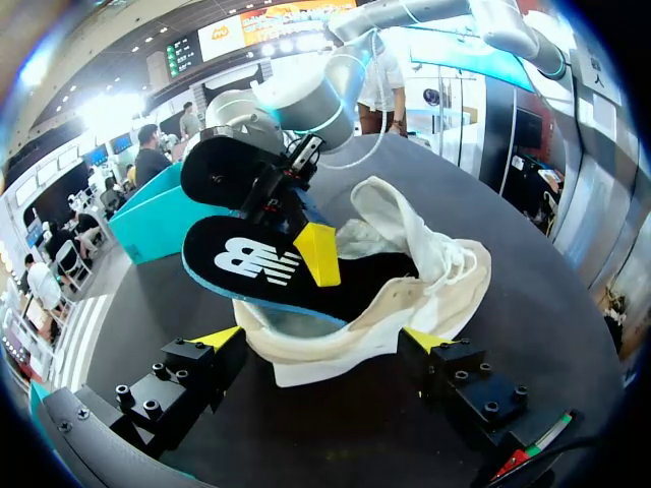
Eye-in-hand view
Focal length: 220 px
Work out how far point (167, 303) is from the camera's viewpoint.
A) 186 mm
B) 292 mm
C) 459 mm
B
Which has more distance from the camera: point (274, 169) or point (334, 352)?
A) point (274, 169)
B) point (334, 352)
A
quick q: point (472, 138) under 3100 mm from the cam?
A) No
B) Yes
B
